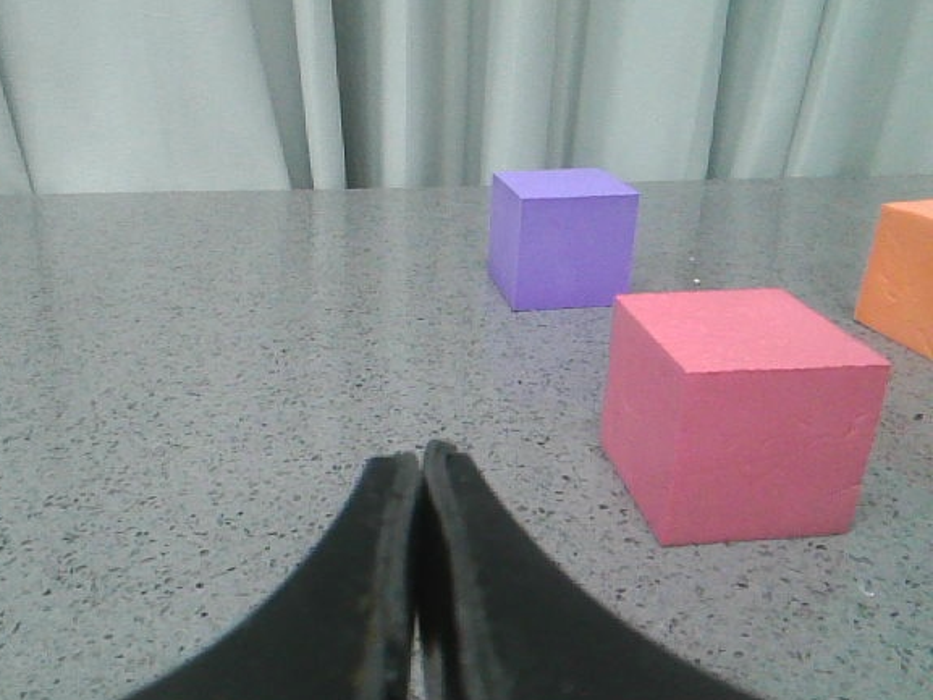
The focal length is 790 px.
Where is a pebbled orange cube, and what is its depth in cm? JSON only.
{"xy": [895, 298], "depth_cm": 37.3}
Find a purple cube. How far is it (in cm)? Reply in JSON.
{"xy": [561, 246], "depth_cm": 39.6}
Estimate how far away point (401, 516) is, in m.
0.098
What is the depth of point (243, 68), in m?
0.597
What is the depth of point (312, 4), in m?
0.583
